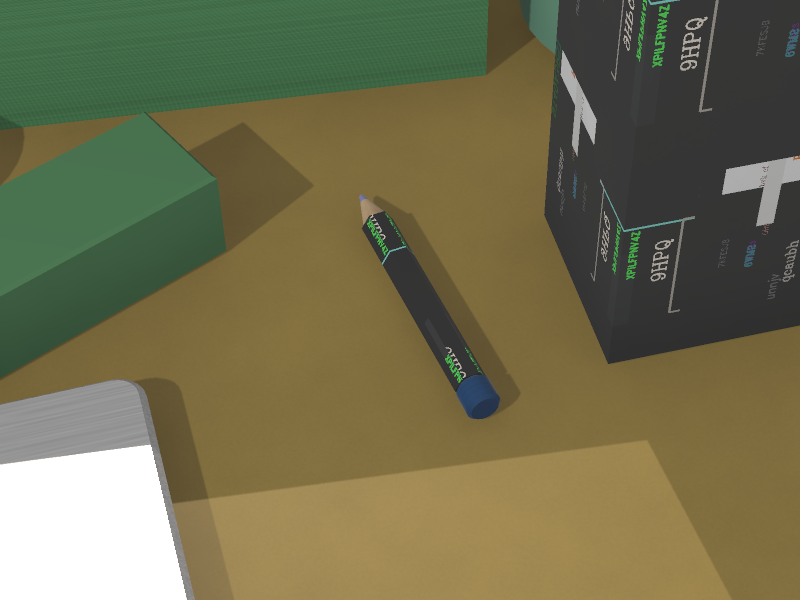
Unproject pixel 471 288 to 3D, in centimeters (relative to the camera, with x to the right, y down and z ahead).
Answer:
(2.1, -0.3, 51.6)

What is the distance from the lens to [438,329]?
0.493 metres

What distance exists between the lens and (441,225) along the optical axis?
0.534 m

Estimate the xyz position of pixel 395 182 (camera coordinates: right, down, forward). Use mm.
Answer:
(-1, -37, 547)

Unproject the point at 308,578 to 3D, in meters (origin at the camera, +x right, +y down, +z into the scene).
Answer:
(-0.024, 0.072, 0.449)

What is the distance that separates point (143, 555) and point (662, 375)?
0.509ft

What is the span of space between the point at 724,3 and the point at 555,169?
0.377 ft

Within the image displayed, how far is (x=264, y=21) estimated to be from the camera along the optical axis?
1.804 ft

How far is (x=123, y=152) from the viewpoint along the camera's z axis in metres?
0.510

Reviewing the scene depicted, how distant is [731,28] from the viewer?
41.1cm

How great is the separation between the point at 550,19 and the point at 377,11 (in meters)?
0.059

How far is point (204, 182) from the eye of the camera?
502 mm

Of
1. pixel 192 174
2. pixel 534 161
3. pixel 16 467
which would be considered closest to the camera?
pixel 16 467

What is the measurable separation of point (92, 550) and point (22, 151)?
0.549ft

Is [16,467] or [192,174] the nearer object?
[16,467]

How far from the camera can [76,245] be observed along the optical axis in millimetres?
485

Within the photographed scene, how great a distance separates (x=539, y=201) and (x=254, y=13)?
0.107 meters

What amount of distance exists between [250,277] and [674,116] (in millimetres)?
150

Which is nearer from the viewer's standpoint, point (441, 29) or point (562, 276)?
point (562, 276)

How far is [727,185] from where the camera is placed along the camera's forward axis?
45.2 cm

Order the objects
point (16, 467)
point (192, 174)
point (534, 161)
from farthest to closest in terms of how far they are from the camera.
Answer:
point (534, 161)
point (192, 174)
point (16, 467)

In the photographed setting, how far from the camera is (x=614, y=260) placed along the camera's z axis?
0.469 metres

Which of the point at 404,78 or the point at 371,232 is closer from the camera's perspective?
the point at 371,232
